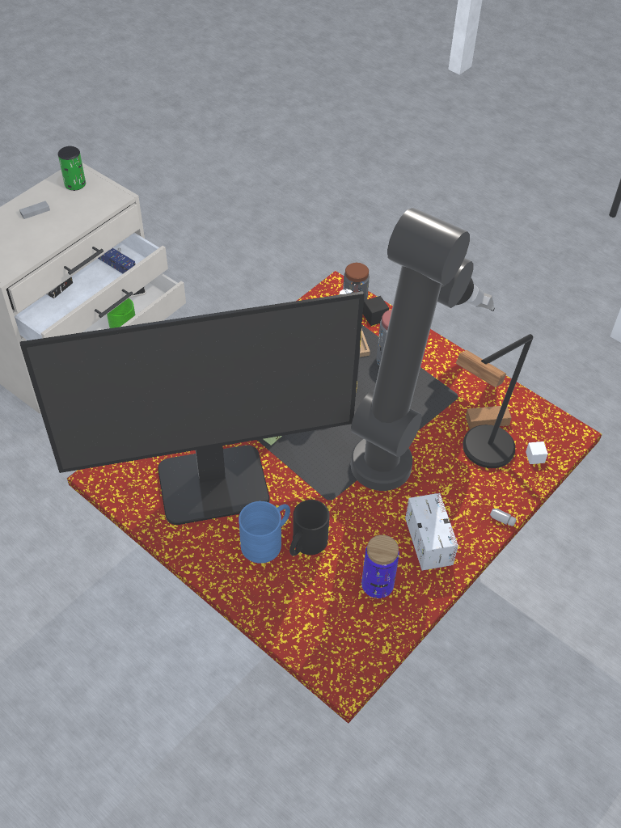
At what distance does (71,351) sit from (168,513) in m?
0.48

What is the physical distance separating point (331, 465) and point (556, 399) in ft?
4.55

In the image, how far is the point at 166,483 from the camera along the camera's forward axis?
2078 millimetres

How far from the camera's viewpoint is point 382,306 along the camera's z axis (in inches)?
93.53

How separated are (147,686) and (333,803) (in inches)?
22.61

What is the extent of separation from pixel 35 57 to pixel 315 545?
3423 mm

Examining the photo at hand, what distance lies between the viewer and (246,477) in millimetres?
2093

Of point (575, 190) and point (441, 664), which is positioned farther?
point (575, 190)

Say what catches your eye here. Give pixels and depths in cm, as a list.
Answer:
- plug (503, 517): 203.0 cm
- block (536, 453): 211.9 cm

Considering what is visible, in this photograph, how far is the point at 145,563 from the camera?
2.85 m

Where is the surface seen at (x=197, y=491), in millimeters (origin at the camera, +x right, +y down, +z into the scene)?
(-238, 163, 2068)

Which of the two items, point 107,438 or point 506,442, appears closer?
point 107,438

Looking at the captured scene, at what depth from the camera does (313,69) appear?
14.726 ft

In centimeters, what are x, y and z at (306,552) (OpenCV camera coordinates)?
(-0.9, 28.0, 198.2)

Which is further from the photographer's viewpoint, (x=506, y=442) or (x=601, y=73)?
(x=601, y=73)

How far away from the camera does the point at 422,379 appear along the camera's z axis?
7.512 ft

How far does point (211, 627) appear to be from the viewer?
272.1cm

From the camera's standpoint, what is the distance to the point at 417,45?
15.195ft
